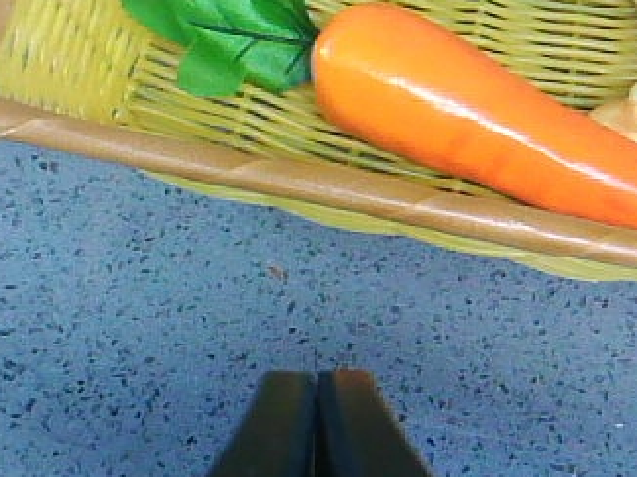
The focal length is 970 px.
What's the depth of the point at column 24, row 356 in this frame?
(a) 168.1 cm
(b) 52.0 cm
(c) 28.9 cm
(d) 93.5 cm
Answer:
(c)
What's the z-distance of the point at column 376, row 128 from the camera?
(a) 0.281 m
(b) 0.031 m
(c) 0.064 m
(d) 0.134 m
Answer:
(a)
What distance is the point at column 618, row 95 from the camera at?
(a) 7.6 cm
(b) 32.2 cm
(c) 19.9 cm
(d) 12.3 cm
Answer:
(b)
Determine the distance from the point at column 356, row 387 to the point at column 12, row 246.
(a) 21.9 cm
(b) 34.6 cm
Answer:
(a)
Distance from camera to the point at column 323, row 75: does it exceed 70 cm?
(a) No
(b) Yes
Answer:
(a)
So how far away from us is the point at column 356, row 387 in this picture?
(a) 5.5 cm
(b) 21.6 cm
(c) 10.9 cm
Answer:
(c)
